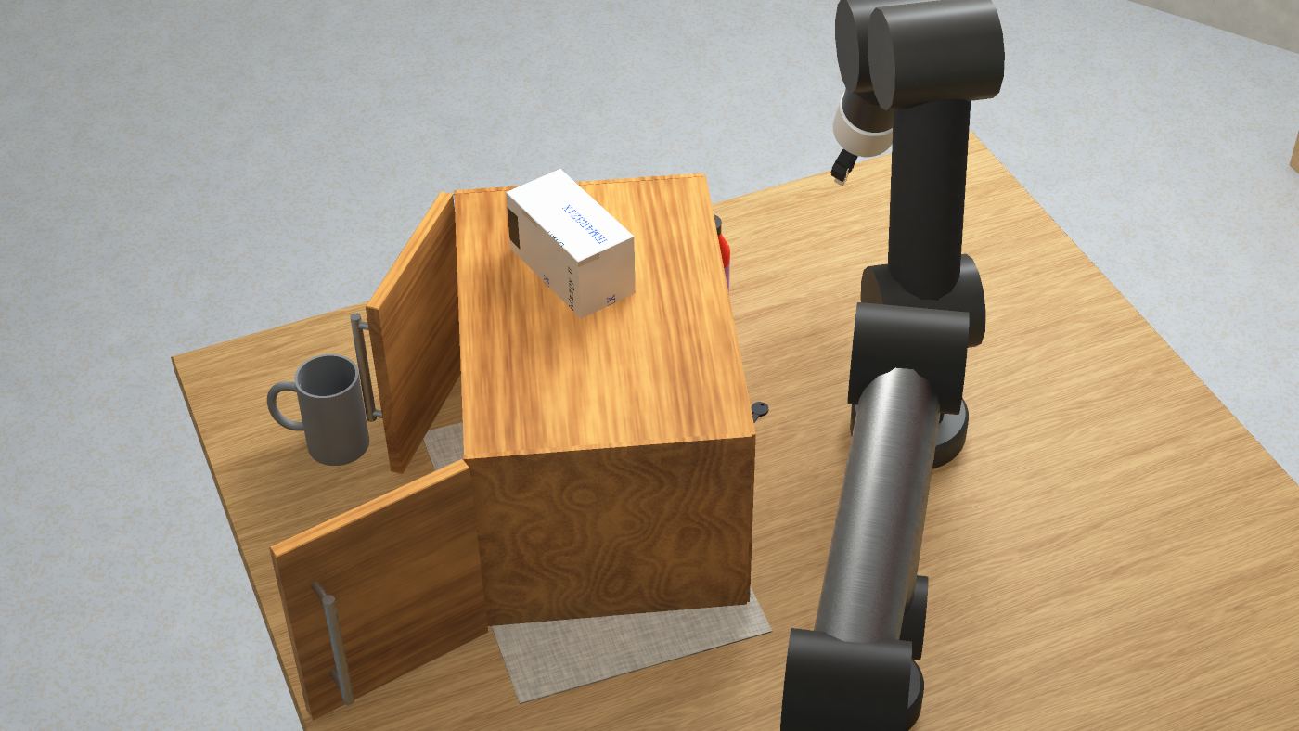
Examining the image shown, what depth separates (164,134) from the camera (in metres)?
3.865

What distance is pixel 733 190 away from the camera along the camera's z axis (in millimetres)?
3711

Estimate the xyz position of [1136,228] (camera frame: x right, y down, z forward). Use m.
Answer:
(0.921, -0.259, 3.612)

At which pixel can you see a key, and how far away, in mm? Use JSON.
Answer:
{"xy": [759, 410], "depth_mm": 2110}

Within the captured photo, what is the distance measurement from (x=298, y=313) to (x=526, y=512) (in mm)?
1776

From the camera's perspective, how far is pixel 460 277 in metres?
1.913

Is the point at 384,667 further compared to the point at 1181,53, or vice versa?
the point at 1181,53

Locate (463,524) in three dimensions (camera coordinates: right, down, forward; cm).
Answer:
(-17.2, 14.7, 176.8)

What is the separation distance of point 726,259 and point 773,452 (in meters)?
0.238

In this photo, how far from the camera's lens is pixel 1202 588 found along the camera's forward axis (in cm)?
192.4

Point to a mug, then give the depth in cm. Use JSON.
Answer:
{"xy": [327, 409], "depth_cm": 200.3}

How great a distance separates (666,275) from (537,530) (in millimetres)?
294

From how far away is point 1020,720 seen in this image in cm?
181.1

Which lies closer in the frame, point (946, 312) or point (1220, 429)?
point (946, 312)

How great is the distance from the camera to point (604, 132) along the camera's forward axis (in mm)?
3853

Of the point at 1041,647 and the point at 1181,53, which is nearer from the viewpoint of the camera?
the point at 1041,647

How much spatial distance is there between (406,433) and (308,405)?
0.353 ft

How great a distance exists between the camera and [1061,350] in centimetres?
217.9

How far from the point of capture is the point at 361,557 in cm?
171.4
